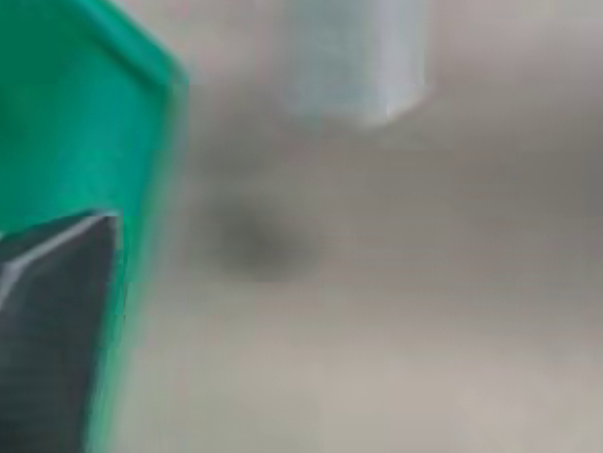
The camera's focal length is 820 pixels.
camera to pixel x=151, y=81 longer than camera to pixel x=85, y=309? Return a boolean.
Answer:
True
camera to pixel x=476, y=410 longer than camera to pixel x=62, y=36? Return a boolean.
Answer:
False
camera to pixel x=27, y=270 longer than camera to pixel x=101, y=36? Return a boolean.
Answer:
False
Would you say pixel x=116, y=134 lies more than 5 inches from where the camera is? Return a boolean.
Answer:
True
Using depth, how far is pixel x=27, y=270 from pixel x=101, y=36, in inches?
Answer:
6.3 inches.
